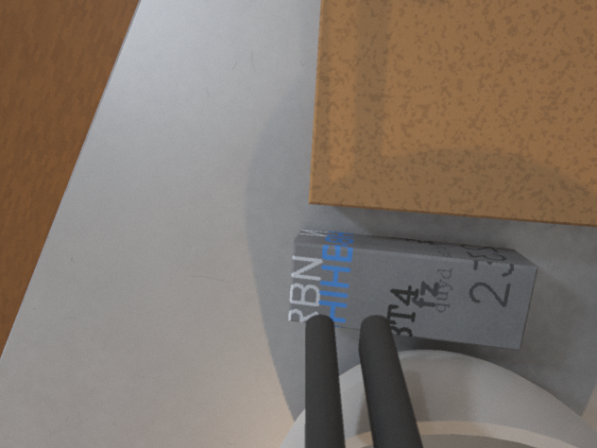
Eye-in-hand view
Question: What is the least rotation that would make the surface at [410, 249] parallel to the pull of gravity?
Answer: Approx. 1 deg

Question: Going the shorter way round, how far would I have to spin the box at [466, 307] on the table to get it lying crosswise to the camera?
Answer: Approx. 4 deg

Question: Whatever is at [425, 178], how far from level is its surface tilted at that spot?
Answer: Approx. 0 deg

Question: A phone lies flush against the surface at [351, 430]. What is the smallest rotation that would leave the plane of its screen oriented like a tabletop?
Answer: Approx. 90 deg

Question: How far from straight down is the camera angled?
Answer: Approx. 15 deg

